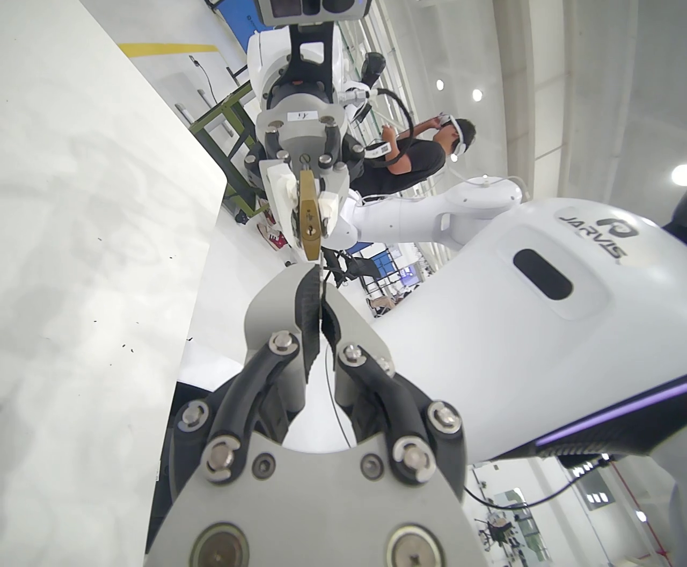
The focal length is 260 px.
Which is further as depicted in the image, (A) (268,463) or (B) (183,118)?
(B) (183,118)

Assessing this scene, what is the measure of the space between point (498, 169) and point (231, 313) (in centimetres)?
583.1

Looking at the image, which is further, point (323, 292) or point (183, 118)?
point (183, 118)

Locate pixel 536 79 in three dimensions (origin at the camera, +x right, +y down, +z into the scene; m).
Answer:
(2.888, -2.826, 3.203)

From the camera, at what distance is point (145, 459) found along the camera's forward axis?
0.224m

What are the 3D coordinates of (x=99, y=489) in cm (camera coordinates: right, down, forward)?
(-17.7, 15.9, 18.1)

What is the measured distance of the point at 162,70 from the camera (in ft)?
6.155

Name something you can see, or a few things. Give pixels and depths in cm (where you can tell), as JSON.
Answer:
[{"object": "keyhole", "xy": [309, 231], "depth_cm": 14.7}, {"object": "thin metal key", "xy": [321, 275]}]

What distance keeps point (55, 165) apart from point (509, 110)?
5.802m

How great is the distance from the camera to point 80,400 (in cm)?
19.9

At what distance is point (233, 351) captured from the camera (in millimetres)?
1328

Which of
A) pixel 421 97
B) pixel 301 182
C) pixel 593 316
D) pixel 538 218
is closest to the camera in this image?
pixel 301 182

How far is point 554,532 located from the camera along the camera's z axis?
10.307 ft

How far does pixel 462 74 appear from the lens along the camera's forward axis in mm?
4096

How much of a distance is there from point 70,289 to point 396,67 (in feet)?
19.930

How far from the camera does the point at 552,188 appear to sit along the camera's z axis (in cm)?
443.4

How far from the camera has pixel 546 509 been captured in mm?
3307

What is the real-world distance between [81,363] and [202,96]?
2989mm
